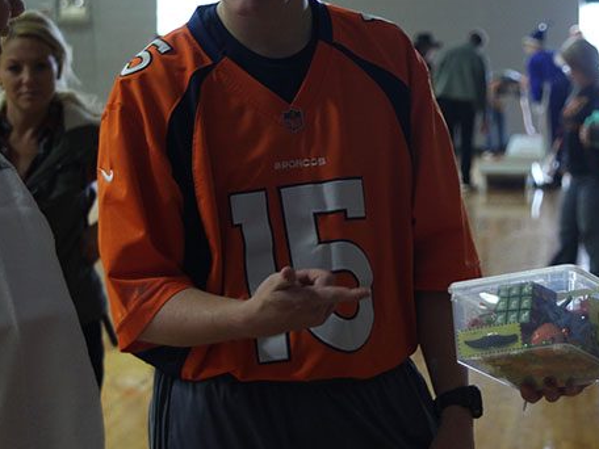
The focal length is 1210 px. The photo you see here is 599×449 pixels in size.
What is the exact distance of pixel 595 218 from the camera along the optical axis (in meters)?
6.78

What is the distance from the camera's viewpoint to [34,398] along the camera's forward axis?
1347mm

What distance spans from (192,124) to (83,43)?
17.5 m

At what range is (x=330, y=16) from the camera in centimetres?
200

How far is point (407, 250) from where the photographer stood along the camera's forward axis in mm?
1970

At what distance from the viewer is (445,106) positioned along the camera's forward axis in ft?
47.2

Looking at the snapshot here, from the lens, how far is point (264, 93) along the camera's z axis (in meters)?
1.90

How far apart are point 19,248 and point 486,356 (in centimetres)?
70

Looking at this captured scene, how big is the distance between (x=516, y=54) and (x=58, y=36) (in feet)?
49.3

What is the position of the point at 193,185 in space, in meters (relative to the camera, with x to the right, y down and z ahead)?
(-0.16, -0.06, 1.86)

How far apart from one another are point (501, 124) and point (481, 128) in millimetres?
307

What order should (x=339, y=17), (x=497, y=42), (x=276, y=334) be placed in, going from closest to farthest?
(x=276, y=334)
(x=339, y=17)
(x=497, y=42)

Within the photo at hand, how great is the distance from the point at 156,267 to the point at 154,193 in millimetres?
114

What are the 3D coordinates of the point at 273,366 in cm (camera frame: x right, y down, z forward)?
(-4, 21, 184)

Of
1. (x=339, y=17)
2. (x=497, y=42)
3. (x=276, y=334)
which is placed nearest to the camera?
(x=276, y=334)

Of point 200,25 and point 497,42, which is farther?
point 497,42

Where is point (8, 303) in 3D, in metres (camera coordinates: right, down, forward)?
(-0.31, 0.08, 1.31)

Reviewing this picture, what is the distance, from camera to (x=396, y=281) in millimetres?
1936

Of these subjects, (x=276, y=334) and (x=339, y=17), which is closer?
(x=276, y=334)

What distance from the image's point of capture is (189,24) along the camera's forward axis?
1994mm

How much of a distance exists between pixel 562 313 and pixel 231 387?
1.71 feet

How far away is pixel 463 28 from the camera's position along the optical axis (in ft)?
59.4
